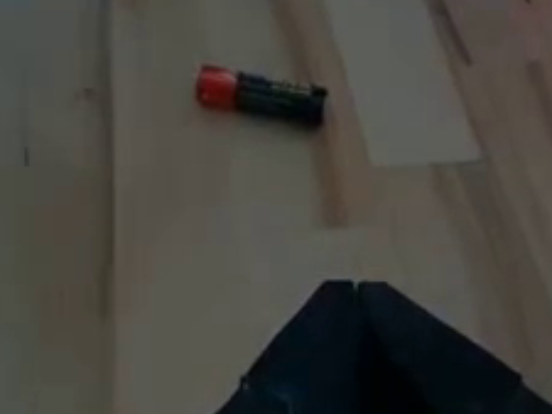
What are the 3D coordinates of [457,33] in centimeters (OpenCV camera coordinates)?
(7.8, -7.5, 33.7)

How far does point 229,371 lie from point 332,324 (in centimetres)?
15.3

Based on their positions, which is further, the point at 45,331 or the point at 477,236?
the point at 477,236

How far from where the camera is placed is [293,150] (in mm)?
293

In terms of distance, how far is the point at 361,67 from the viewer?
322mm

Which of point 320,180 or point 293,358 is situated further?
point 320,180

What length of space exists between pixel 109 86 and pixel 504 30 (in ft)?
0.554

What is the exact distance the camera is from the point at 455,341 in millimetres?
85

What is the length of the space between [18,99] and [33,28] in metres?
0.042

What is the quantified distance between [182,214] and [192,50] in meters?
0.085

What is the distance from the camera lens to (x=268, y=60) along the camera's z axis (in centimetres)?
32.3

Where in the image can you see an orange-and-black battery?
(263, 94)

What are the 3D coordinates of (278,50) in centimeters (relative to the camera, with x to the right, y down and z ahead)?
(0.1, -6.5, 32.6)

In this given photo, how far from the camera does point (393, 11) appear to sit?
0.345 metres

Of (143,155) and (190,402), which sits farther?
(143,155)

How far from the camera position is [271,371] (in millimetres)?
77

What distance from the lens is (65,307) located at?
0.815 ft

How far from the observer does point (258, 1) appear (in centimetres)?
34.5
